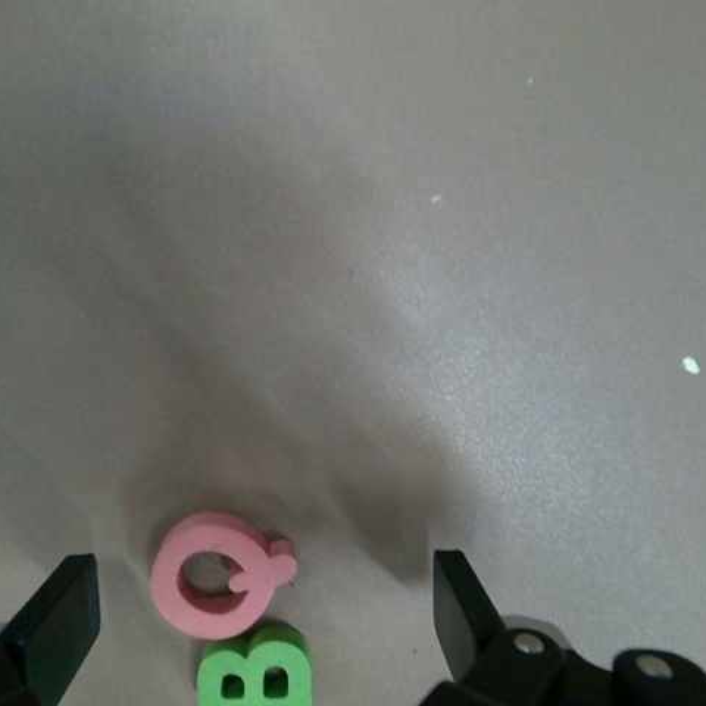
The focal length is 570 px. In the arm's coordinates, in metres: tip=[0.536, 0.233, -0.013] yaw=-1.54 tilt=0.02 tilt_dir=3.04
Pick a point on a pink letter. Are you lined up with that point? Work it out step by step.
Pink letter: at (265, 565)
Spot straight below the gripper: (266, 562)
Error right in the image ≈ 0.000 m
Error up in the image ≈ 0.008 m
Image right, in the arm's axes = (cos(yaw), sin(yaw)) = (cos(-1.54), sin(-1.54)) = (0.031, -1.000)
Image up, in the arm's axes = (-sin(yaw), cos(yaw)) = (1.000, 0.031)
Move = error right × image right + error up × image up = 0.000 × (0.031, -1.000) + 0.008 × (1.000, 0.031) = (0.008, 0.000) m
Goal = tip + move = (0.536, 0.233) + (0.008, 0.000) = (0.544, 0.233) m
Length of the move = √(0.008² + 0.000²) = 0.008 m
Lined up (within 0.02 m)? 0.008 < 0.02, so yes
